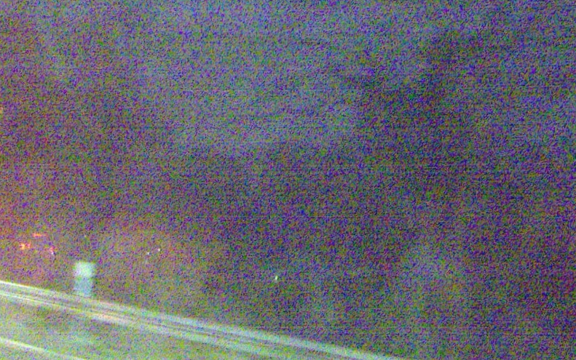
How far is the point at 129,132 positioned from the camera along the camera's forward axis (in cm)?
1744

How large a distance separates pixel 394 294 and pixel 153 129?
7.10 m

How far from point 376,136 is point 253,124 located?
5.17m

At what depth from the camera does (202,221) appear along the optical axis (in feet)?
78.7

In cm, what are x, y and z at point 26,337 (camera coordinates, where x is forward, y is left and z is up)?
(1050, 397, -229)

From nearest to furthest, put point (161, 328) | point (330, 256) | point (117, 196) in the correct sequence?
point (161, 328), point (117, 196), point (330, 256)

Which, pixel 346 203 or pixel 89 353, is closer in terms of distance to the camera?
pixel 89 353

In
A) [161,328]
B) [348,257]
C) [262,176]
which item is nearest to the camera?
[161,328]

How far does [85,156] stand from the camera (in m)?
17.7

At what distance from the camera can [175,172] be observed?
1705cm

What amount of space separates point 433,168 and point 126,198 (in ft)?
24.5

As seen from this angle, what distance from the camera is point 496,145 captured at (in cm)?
1354

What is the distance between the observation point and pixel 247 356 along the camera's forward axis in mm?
10409

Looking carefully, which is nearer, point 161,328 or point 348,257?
point 161,328

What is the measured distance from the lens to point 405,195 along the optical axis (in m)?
17.5

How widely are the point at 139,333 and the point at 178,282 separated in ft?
7.35

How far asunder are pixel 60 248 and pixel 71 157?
221cm

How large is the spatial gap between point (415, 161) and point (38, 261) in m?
9.24

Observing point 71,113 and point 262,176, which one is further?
point 71,113

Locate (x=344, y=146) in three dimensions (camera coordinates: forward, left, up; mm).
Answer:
(17385, -1310, 729)

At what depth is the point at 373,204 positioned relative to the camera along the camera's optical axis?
17849 mm

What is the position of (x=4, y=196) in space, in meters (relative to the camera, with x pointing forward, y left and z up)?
(20.07, 8.04, -0.43)

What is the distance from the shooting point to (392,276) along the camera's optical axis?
17656mm
